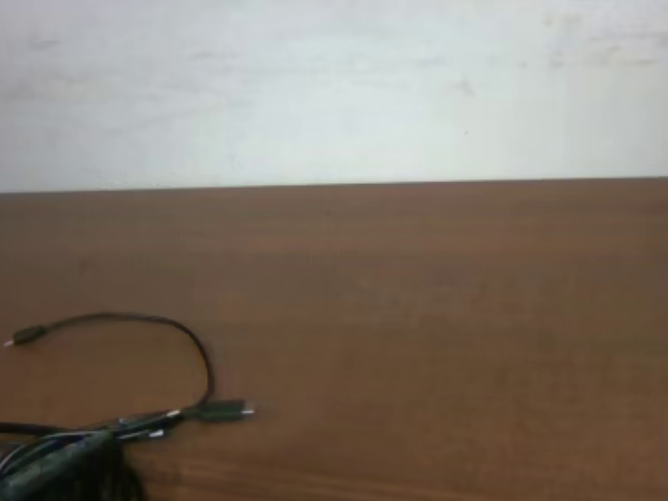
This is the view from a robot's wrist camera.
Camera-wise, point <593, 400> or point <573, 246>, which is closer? Point <593, 400>
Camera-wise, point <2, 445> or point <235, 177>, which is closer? Point <2, 445>
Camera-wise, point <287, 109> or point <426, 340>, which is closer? Point <426, 340>
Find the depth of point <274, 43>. 0.614m
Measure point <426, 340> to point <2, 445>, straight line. 0.266m
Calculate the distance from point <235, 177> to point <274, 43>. 0.165m
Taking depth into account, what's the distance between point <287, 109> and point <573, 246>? 0.337m
